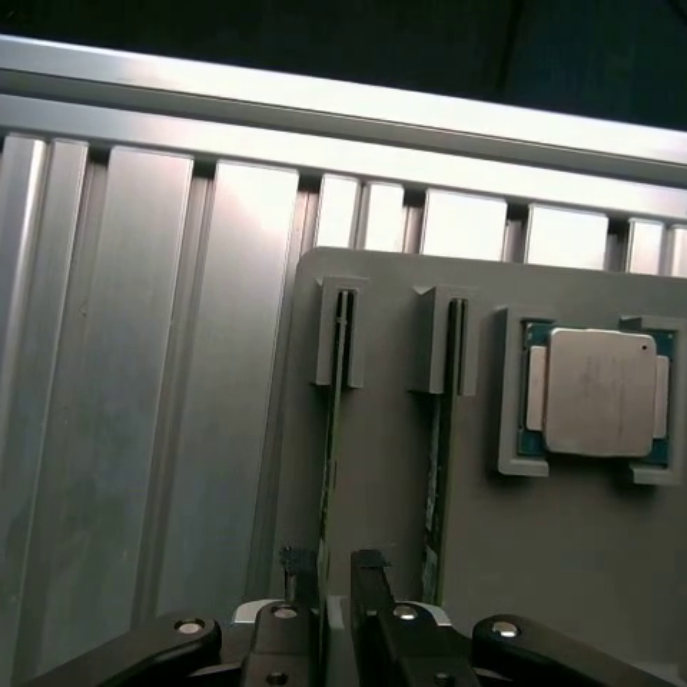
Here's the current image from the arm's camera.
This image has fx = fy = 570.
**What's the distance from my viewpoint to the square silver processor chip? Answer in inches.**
Depth: 7.5 inches.

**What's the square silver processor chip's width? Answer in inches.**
Maybe 1.5 inches.

